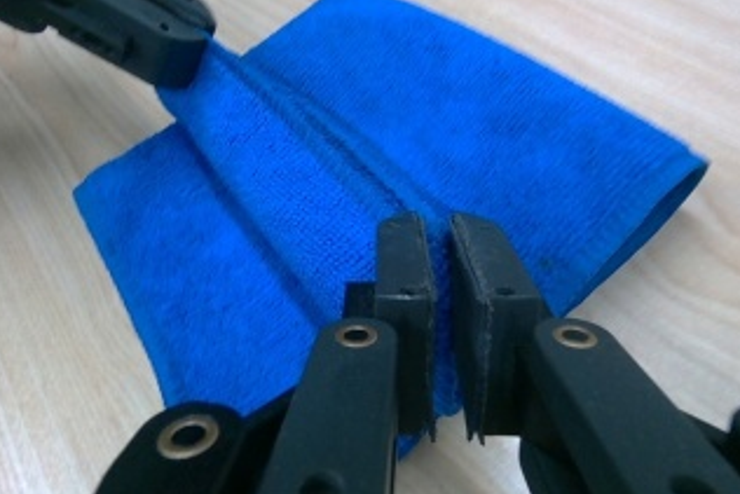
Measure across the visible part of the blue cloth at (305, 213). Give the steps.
Actual size ≈ 15.2 cm
Endpoints: (123, 293), (586, 91)
Size in the image = √((586 - 123)² + (293 - 91)²) = 505 px
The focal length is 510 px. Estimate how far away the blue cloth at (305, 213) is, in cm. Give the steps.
Distance from the camera = focal length · actual size / size in the image = 510 · 15.2 / 505 = 15.4 cm
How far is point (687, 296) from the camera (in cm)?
13.8
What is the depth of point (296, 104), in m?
0.17
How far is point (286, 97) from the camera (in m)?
0.17
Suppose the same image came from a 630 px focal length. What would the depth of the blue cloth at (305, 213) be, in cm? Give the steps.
Distance from the camera = focal length · actual size / size in the image = 630 · 15.2 / 505 = 19.0 cm
